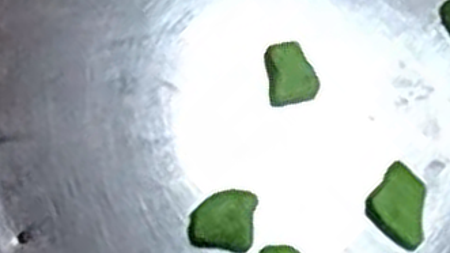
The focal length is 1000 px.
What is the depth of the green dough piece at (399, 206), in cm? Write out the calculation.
Endpoints: (399, 162), (400, 248)
Actual span ≈ 5.8 cm
Span in the image = √((400 − 399)² + (248 − 162)²) = 86 px
Distance = focal length × actual span / span in the image = 1000 × 5.8 / 86 = 67.4 cm
